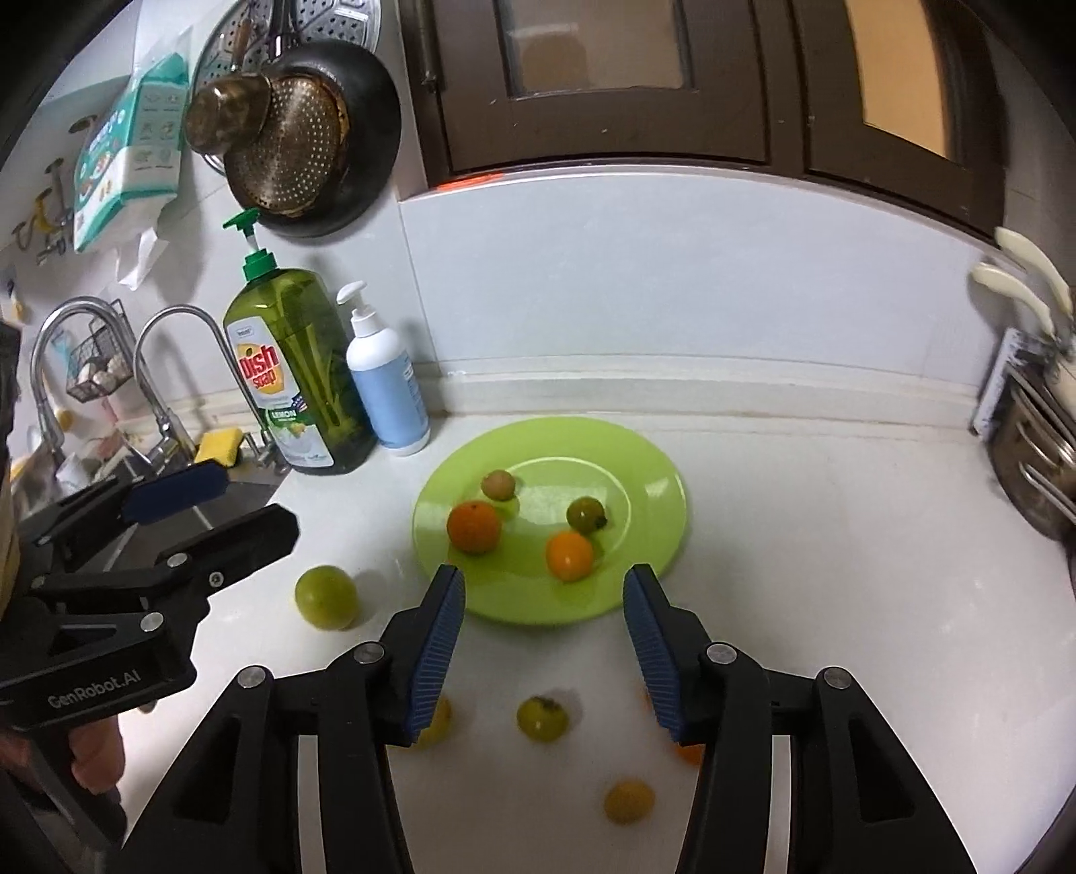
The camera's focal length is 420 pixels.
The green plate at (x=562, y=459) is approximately 0.22 m in width.
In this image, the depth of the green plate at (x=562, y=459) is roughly 0.39 m.
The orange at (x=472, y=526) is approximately 0.04 m in width.
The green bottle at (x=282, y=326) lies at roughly 0.30 m from the camera.
